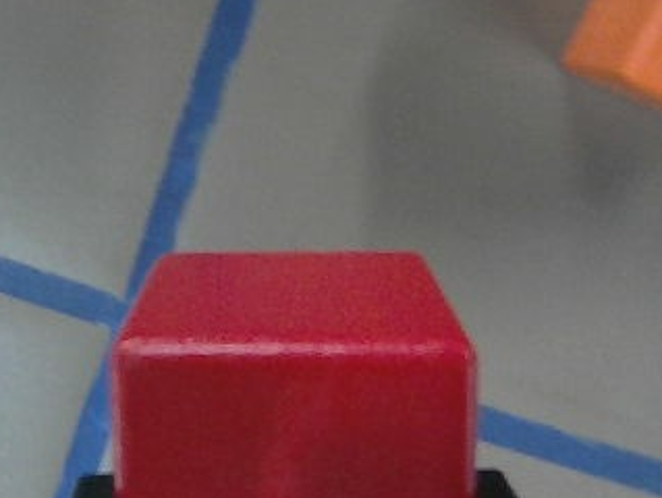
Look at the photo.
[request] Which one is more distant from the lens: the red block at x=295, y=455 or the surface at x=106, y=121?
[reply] the surface at x=106, y=121
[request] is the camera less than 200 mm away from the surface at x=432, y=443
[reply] yes
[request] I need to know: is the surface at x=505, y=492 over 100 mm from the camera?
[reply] yes
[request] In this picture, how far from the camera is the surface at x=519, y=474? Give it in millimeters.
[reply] approx. 275 mm
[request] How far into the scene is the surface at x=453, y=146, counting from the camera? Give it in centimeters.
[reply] approx. 25.2 cm
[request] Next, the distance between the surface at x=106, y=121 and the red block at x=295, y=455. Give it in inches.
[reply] approx. 5.4 in
